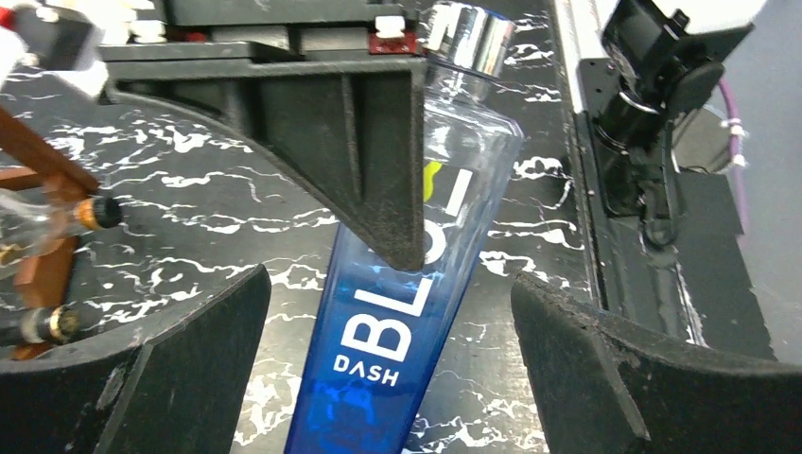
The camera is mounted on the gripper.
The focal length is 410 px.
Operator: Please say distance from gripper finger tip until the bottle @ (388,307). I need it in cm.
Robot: ~2.5 cm.
